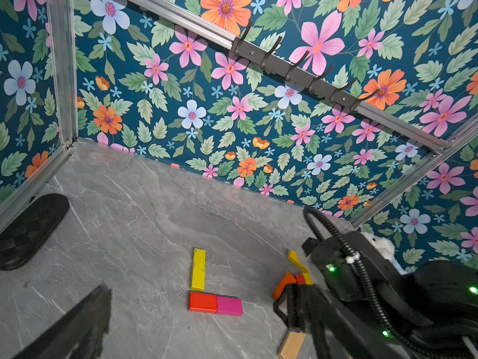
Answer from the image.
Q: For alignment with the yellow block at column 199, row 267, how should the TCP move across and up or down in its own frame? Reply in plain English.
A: Move the gripper 1.2 inches left and 11.4 inches down.
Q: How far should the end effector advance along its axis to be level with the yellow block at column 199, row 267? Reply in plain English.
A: Looks like 10.6 inches.
